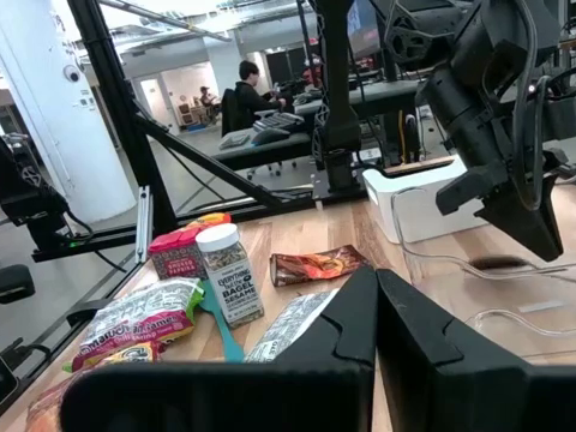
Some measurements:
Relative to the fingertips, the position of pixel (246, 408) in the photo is lower.
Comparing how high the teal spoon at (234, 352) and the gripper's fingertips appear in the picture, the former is lower.
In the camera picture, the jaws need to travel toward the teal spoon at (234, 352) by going down.
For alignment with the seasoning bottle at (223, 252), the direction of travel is left.
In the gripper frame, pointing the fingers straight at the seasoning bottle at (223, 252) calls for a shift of 13.3 cm left and 12.1 cm down.
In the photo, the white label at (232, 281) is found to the left of the gripper.
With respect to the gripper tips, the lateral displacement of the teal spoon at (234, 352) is 11.8 cm left.
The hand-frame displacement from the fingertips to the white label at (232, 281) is 12.9 cm left, 15.7 cm down and 27.6 cm forward.
